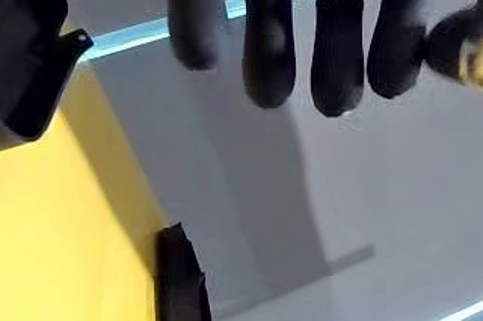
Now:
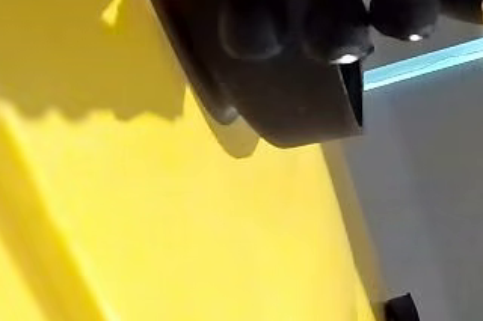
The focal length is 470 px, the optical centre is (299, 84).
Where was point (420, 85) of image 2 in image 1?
hidden
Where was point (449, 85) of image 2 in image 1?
hidden
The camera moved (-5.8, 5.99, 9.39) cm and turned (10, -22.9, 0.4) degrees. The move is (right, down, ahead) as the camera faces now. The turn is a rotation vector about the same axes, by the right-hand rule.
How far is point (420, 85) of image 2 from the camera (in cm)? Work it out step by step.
Same point in image 1: hidden, so can't triangulate
Depth by eye: about 79.4 cm
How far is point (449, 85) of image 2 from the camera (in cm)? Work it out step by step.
Same point in image 1: hidden, so can't triangulate
Depth by eye: about 79.1 cm
